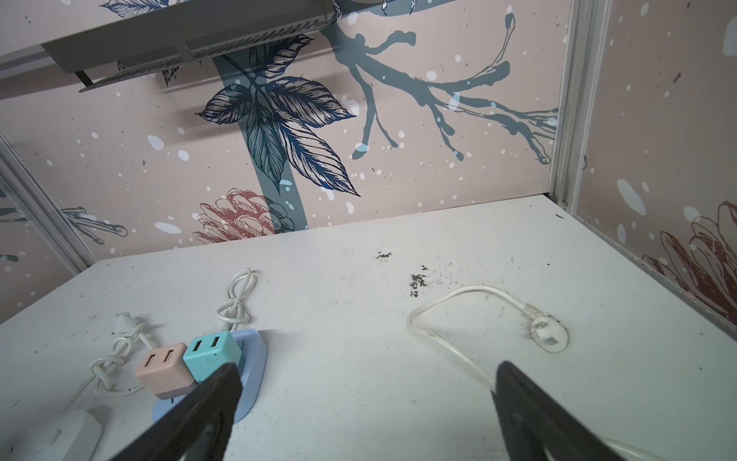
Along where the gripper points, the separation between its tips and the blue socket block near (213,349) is 11.4 cm.
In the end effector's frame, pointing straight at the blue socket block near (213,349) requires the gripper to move down.
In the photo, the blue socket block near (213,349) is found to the left of the gripper.
